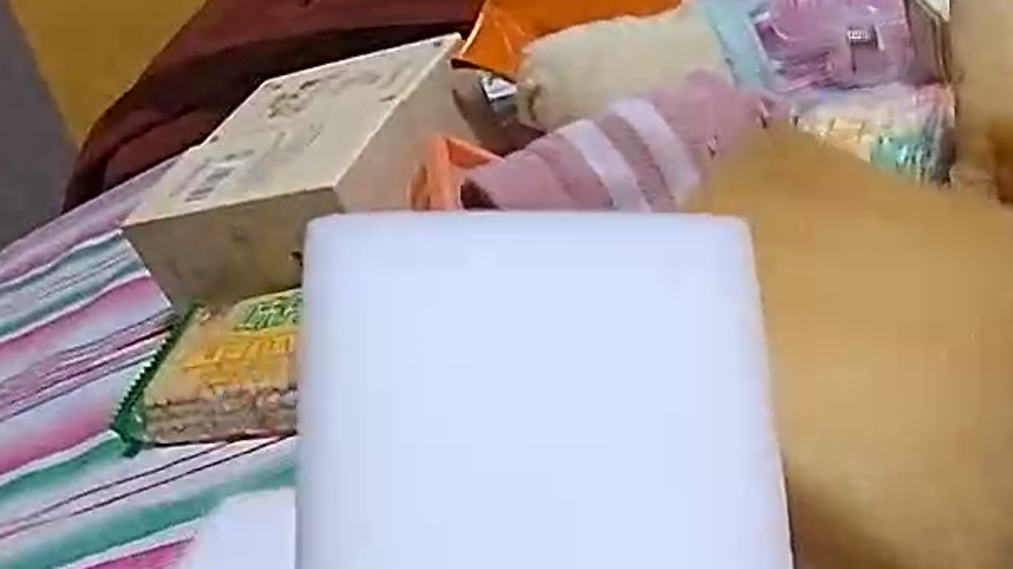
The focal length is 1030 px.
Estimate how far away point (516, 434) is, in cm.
12.0
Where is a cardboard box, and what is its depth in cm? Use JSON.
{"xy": [329, 139], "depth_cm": 31.8}
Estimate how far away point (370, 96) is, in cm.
33.4
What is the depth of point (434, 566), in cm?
11.5
